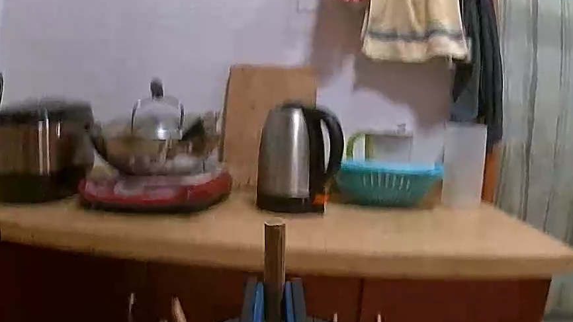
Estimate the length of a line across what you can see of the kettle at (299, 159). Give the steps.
True size ≈ 17.5 cm
Edges: (259, 153), (340, 165)
Size in pixels = sqrt((340 - 259)^2 + (165 - 153)^2) = 82 px
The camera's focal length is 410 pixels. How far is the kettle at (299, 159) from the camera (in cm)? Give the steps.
Depth = focal length * true size / size in pixels = 410 * 17.5 / 82 = 87.5 cm
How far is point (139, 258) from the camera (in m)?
0.663
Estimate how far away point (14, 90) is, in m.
1.260
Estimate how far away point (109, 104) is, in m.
1.228
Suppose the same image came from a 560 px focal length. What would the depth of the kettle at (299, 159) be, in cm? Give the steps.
Depth = focal length * true size / size in pixels = 560 * 17.5 / 82 = 119.5 cm
